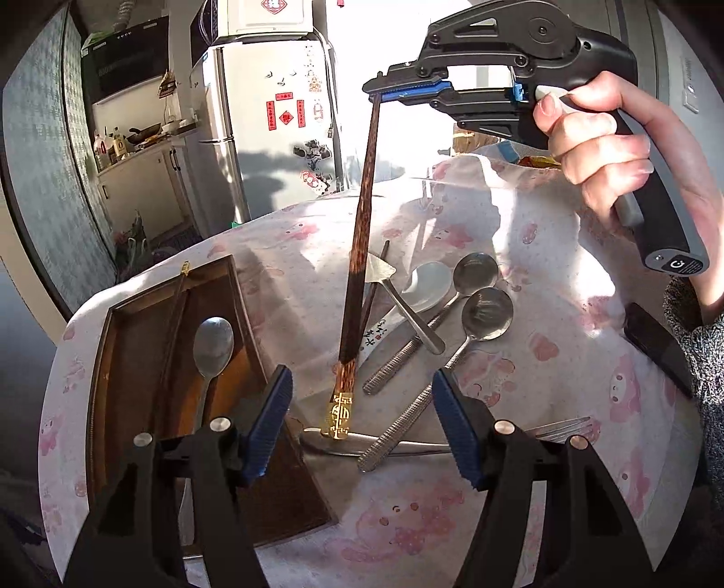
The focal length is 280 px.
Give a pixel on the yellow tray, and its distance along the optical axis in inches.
no yellow tray in view
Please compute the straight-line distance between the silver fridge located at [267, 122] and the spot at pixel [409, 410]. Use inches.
33.5
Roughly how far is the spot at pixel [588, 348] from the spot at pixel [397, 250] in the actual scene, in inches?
9.2
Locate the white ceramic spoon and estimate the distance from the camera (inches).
[421, 285], 9.7 inches
